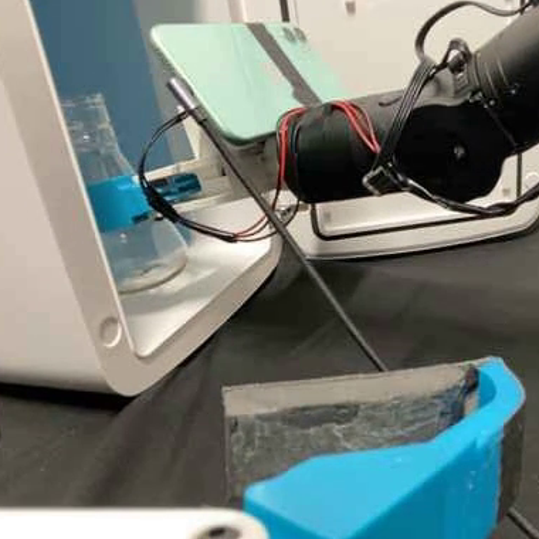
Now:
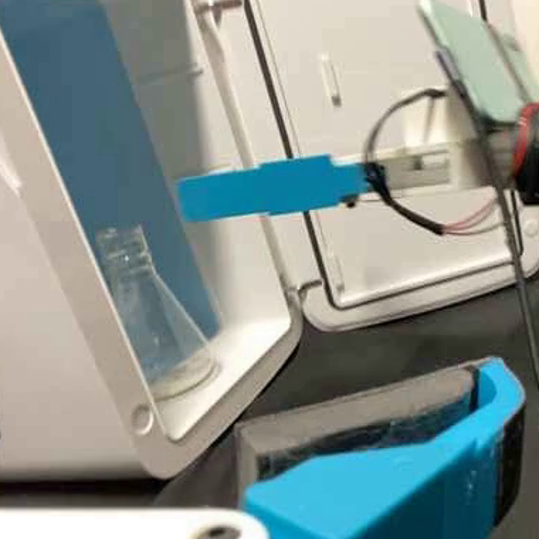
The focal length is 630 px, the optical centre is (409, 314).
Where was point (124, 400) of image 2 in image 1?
[92, 310]
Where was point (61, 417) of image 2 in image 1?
[21, 319]
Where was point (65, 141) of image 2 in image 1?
[44, 5]
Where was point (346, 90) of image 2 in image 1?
out of view
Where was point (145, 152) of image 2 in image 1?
[131, 32]
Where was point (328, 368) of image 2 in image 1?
[307, 298]
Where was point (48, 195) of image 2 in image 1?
[28, 69]
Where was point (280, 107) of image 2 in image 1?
[288, 4]
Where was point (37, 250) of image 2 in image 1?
[11, 132]
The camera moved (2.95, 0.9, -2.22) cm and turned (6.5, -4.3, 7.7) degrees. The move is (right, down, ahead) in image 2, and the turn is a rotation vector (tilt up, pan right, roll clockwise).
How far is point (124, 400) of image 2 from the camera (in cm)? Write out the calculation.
In image 1: (92, 310)
Lens distortion: too large to triangulate
Estimated depth ≈ 41.2 cm
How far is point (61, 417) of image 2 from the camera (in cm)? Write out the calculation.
In image 1: (21, 319)
Lens distortion: too large to triangulate
Estimated depth ≈ 42.1 cm
